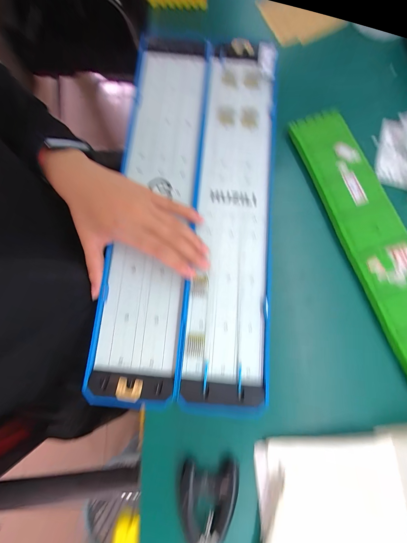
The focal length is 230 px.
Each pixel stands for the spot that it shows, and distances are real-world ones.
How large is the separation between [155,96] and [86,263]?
234 millimetres

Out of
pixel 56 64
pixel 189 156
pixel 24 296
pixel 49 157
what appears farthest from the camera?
pixel 56 64

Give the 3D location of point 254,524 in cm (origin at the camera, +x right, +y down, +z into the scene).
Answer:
(4.7, 23.6, 21.1)

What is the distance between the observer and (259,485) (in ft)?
0.689

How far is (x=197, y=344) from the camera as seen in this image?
230 mm

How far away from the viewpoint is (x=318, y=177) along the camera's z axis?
0.891 ft

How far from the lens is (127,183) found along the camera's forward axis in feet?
0.768

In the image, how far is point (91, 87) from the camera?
1186 millimetres

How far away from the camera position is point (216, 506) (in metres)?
0.198

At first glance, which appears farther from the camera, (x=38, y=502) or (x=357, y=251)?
(x=38, y=502)

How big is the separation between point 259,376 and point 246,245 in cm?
13.8

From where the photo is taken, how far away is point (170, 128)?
0.293m

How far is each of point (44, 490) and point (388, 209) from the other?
56.4 cm

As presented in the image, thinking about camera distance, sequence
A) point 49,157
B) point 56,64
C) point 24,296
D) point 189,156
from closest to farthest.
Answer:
1. point 24,296
2. point 49,157
3. point 189,156
4. point 56,64

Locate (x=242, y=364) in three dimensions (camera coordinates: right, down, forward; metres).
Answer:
(0.039, 0.094, 0.229)

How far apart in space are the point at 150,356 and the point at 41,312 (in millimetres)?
113

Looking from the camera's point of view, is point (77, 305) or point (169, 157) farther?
point (169, 157)

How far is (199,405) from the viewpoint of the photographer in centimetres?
21.3

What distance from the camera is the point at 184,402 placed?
214 millimetres

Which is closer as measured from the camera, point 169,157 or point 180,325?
point 180,325

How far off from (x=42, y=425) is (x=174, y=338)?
0.990ft

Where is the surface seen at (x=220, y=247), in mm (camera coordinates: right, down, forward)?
(19, -27, 252)

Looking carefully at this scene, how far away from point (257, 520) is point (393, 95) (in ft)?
1.925
